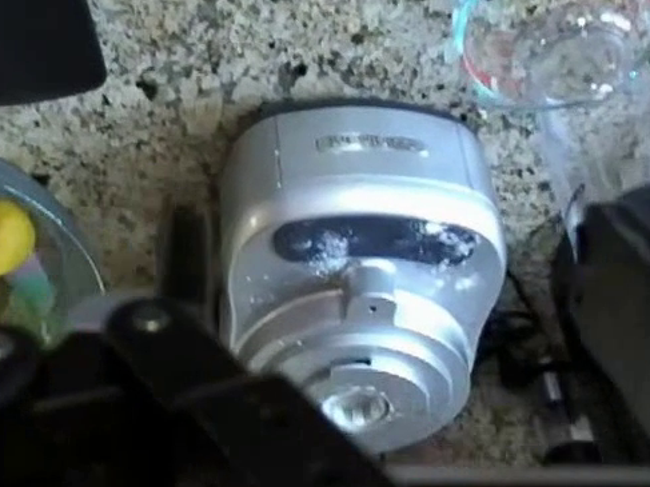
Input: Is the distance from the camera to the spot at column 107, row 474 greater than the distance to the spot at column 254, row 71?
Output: No.
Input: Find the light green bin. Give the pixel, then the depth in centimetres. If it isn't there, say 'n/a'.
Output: n/a
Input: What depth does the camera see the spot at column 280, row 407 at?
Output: 9.9 centimeters.
